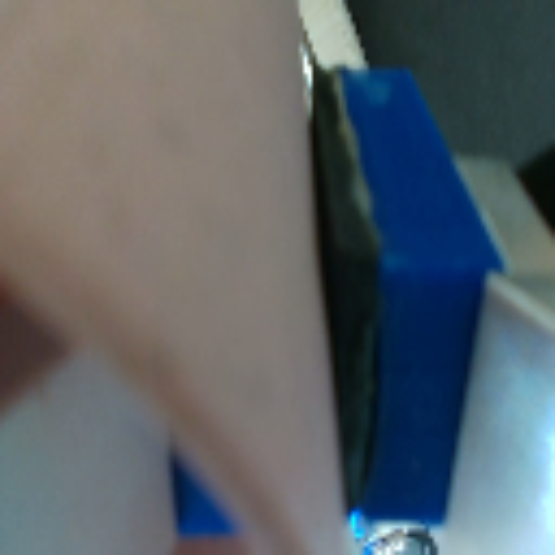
Query: Estimate the distance from the camera to the surface at x=379, y=58. No need to be exact. Answer in a sentence.
Result: The distance between the lens and the surface at x=379, y=58 is 43 centimeters.
Query: The surface at x=535, y=175 is how far from the camera? No need to be exact. Answer in a sentence.
Result: The surface at x=535, y=175 lies at roughly 45 centimeters from the camera.
Query: The surface at x=461, y=49 — depth? No need to be exact. Answer in a sentence.
Result: The estimated depth of the surface at x=461, y=49 from the camera is 43 centimeters.
Query: Checking: how far is the surface at x=526, y=166 from the surface at x=461, y=23? No need to be exact. Reply in plain English.
Result: Straight-line distance, the surface at x=526, y=166 to the surface at x=461, y=23: 11 centimeters.
Query: What depth does the camera see the surface at x=461, y=132 at? No need to be exact. Answer in a sentence.
Result: The surface at x=461, y=132 has a depth from the camera of 45 centimeters.
Query: At what distance from the camera does the surface at x=453, y=110 appear? No need to be exact. Answer in a sentence.
Result: From the viewpoint of this photo, the surface at x=453, y=110 is 44 centimeters away.
